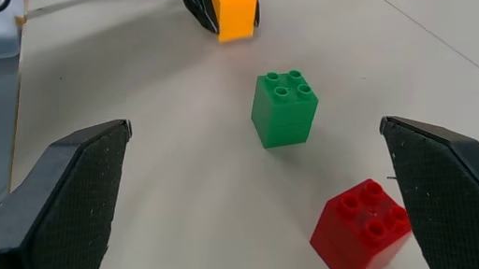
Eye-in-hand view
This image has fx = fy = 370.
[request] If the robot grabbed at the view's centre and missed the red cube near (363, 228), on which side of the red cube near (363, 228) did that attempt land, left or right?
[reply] left
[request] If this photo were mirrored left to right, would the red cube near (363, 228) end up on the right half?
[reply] no
